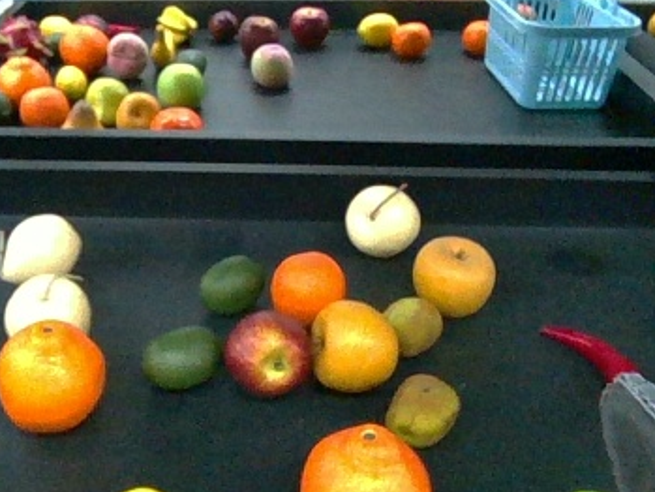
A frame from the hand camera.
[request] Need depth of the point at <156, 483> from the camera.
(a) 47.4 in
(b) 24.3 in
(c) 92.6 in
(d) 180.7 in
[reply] b
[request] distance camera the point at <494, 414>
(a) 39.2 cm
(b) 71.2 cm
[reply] b
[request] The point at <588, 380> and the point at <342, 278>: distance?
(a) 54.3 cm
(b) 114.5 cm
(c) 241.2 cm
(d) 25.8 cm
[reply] d
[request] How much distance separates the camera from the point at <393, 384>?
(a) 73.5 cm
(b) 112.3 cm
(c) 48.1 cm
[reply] a
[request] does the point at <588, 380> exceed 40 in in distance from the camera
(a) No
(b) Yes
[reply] a
